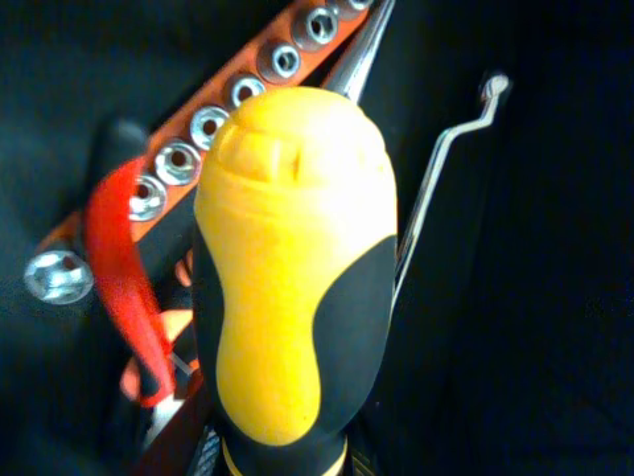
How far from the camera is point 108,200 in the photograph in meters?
0.096

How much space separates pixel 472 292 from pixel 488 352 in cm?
2.2

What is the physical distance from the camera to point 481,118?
0.461 ft

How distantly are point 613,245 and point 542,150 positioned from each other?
37mm

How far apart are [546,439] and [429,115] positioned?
4.09 inches

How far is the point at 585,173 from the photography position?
12.0 cm

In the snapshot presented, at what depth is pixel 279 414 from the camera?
6.6cm

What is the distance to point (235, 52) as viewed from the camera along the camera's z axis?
0.121 metres

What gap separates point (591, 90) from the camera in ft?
0.392

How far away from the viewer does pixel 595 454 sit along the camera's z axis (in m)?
0.113

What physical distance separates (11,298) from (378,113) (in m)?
0.128

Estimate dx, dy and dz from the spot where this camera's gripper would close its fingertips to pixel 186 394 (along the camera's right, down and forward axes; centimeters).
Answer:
(-3.2, 1.3, 3.1)

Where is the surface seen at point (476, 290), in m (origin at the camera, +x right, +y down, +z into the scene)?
(0.058, 0.019, 0.162)

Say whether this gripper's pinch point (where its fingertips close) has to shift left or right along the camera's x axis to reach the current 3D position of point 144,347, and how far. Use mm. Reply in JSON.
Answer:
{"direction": "left", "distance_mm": 39}

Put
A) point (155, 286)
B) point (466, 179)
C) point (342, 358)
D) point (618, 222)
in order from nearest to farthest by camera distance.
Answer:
point (342, 358) < point (618, 222) < point (155, 286) < point (466, 179)

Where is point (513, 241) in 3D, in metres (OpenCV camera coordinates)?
(0.064, 0.001, 0.145)

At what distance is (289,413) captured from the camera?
2.59 inches

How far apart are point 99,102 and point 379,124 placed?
0.084 meters

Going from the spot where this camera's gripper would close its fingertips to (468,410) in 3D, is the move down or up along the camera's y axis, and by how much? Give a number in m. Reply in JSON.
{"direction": "down", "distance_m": 0.030}

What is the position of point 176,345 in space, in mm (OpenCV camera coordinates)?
(-43, 33, 127)

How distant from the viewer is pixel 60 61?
0.364 feet

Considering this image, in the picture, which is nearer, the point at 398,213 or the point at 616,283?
the point at 616,283

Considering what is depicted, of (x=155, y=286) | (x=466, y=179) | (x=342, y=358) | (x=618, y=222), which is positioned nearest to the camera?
(x=342, y=358)

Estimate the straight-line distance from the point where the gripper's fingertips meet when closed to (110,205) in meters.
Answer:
0.058

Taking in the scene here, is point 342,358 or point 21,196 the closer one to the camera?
point 342,358

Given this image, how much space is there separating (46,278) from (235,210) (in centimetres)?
7.8
